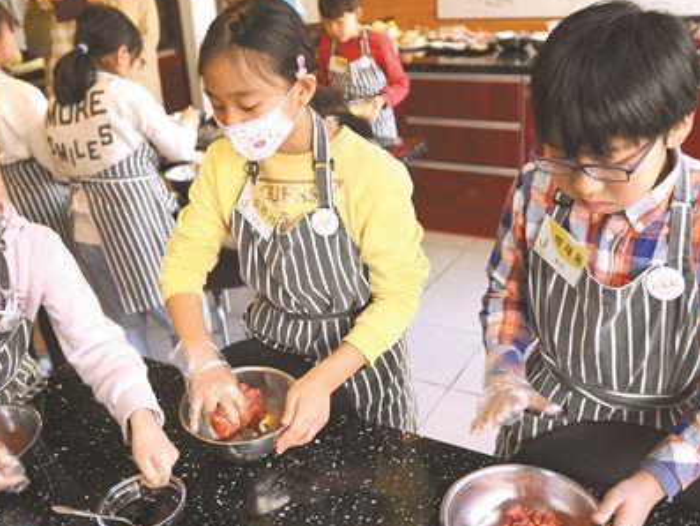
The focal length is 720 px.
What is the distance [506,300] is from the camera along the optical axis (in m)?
1.46

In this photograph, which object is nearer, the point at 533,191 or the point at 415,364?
the point at 533,191

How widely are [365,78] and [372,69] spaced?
0.20ft

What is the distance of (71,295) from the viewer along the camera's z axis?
1466 millimetres

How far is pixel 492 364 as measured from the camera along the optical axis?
1.36 metres

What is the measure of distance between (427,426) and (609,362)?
1.61m

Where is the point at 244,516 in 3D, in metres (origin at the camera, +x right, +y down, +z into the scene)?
(-0.17, 0.41, 1.16)

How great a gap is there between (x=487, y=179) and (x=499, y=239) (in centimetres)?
320

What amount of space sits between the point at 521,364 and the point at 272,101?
697mm

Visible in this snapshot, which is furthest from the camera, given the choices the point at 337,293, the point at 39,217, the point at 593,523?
the point at 39,217

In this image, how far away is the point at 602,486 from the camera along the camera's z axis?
1.23 meters

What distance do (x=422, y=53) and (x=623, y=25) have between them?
3.77 metres

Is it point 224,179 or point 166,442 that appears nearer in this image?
point 166,442

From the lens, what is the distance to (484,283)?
13.4 ft

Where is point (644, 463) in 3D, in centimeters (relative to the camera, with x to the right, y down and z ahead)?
(44, 30, 115)

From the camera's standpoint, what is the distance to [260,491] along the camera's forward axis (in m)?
1.21

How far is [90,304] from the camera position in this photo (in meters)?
1.51

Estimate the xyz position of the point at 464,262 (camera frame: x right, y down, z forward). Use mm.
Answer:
(676, -7, 4397)

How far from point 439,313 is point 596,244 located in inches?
99.3

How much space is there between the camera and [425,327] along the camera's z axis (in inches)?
143

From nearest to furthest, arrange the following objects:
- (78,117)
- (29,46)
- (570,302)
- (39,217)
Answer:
(570,302)
(78,117)
(39,217)
(29,46)

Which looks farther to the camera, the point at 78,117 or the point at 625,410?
the point at 78,117

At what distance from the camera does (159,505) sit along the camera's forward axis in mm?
1157
